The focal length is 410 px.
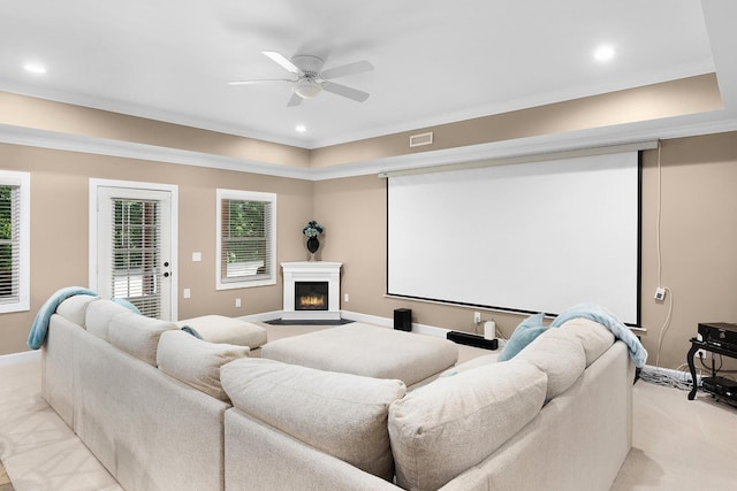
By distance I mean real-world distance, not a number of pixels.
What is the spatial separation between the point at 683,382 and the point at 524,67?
3.30 m

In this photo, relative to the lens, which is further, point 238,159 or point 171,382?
point 238,159

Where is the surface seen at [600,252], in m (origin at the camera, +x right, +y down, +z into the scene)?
(2.49, 0.07, 4.45)

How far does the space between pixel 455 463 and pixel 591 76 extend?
3.97 m

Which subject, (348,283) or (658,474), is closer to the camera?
(658,474)

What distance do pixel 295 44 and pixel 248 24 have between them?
1.41 ft

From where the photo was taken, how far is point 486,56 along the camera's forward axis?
3.48m

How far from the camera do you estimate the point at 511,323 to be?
5.09 m

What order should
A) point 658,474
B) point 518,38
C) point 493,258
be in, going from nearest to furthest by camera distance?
point 658,474
point 518,38
point 493,258

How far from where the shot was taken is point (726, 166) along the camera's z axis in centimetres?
383

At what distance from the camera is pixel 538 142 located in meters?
4.64

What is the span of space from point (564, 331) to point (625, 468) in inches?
44.3

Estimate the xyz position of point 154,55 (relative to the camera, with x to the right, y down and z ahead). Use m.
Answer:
(-1.80, -1.60, 3.48)

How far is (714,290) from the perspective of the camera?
12.7 ft

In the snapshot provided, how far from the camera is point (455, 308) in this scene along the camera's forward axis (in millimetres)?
5641

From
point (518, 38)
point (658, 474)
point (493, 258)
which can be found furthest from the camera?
point (493, 258)

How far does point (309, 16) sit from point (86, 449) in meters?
3.21

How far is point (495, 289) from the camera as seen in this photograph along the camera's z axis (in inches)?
206

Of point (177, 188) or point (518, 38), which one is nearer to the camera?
point (518, 38)

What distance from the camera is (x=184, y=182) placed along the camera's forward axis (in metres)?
5.70

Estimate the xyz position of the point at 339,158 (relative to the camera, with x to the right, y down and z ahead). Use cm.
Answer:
(-45, -135, 637)

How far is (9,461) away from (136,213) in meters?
3.34

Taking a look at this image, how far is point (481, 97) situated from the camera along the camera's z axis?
449cm
